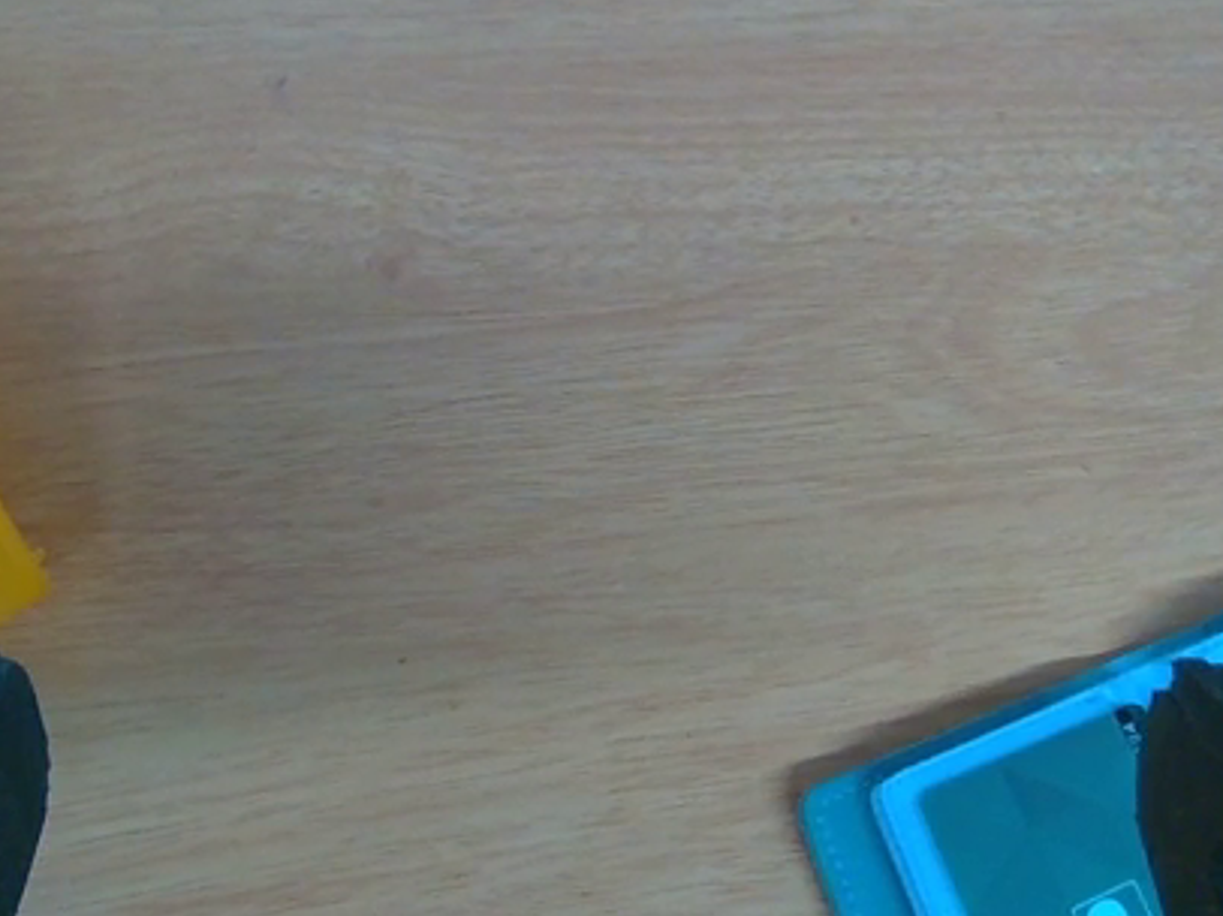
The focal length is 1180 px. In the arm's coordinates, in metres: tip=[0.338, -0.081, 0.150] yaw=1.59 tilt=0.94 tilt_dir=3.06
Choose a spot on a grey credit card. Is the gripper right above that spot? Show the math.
Grey credit card: pixel (1037, 839)
Spot straight below the gripper: (489, 841)
Gap right in the image ≈ 0.102 m
Gap up in the image ≈ 0.002 m
Image right, in the arm's axes = (cos(yaw), sin(yaw)) = (cos(1.59), sin(1.59)) = (-0.019, 1.000)
Image up, in the arm's axes = (-sin(yaw), cos(yaw)) = (-1.000, -0.019)
Move = gap right × image right + gap up × image up = 0.102 × (-0.019, 1.000) + 0.002 × (-1.000, -0.019) = (-0.004, 0.102) m
Target = tip + move = (0.338, -0.081) + (-0.004, 0.102) = (0.334, 0.021) m
Length of the move = √((-0.004)² + 0.102²) = 0.102 m
Lined up (within 0.02 m)? 0.102 ≥ 0.02, so no
